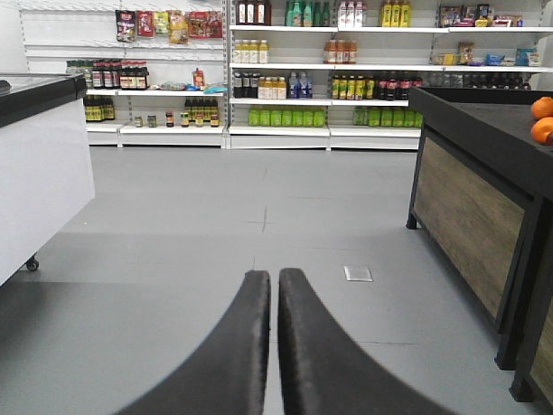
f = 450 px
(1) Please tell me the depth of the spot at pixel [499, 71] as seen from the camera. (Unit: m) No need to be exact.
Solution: 3.81 meters
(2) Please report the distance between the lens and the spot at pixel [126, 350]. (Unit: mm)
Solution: 1505 millimeters
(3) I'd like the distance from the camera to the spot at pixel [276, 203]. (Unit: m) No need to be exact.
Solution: 2.74 meters
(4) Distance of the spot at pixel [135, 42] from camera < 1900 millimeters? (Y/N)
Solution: N
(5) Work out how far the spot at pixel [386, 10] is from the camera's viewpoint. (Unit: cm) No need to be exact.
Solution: 365 centimeters
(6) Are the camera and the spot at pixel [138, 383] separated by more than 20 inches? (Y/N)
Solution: Y
